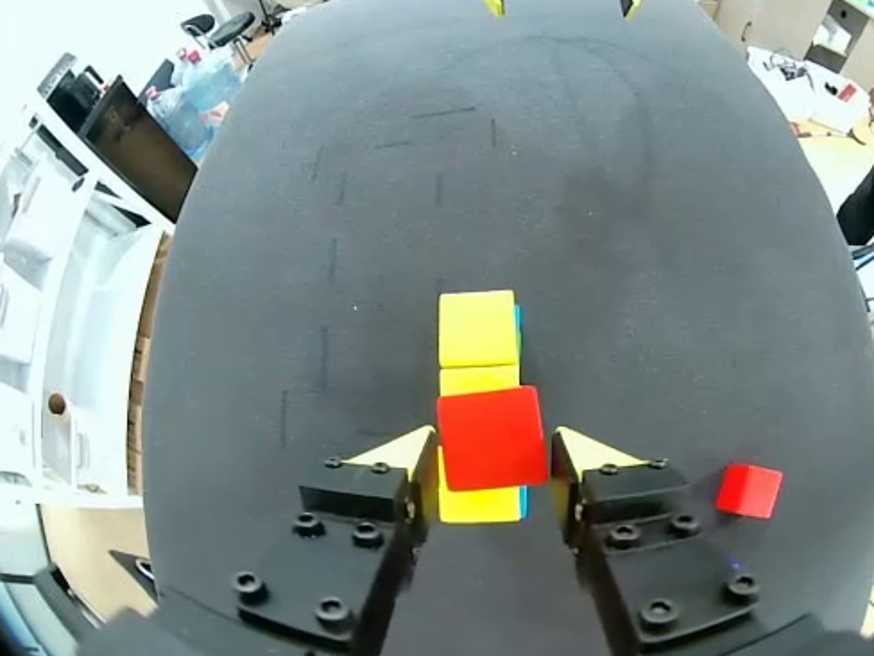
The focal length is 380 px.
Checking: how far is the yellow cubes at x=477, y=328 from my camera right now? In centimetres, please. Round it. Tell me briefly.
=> Looking through the camera, the yellow cubes at x=477, y=328 is about 15 centimetres away.
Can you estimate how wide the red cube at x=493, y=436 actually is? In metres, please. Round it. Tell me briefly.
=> The real width of the red cube at x=493, y=436 is roughly 0.03 metres.
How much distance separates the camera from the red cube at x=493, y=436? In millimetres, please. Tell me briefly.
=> From where the picture was taken, the red cube at x=493, y=436 is about 106 millimetres away.
